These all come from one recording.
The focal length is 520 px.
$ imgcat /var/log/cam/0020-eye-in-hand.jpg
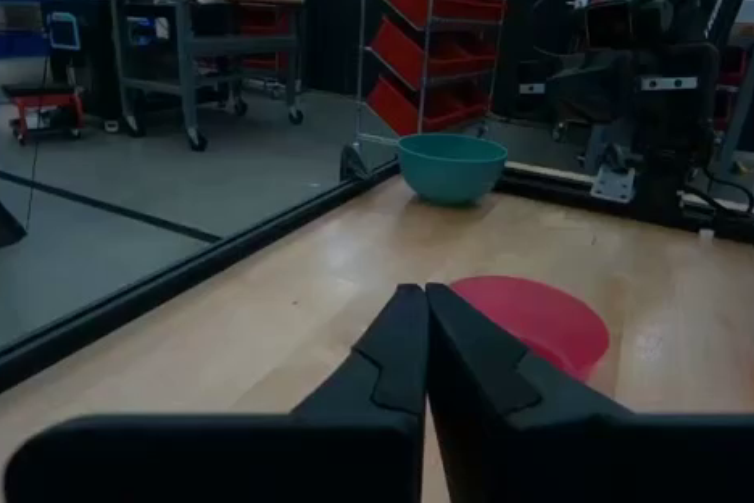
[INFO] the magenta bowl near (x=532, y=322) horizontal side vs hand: right
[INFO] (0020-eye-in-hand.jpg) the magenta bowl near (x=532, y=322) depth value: 406 millimeters
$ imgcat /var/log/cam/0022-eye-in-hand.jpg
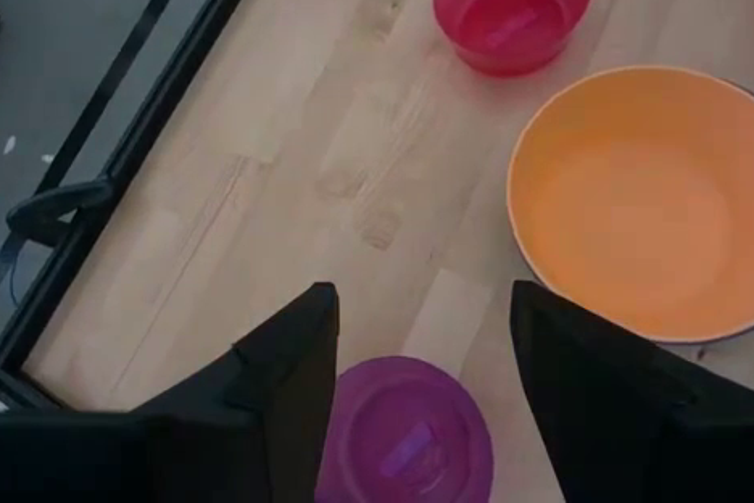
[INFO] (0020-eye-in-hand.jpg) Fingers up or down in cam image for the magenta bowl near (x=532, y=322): down
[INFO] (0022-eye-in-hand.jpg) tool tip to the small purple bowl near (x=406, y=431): 278 millimeters
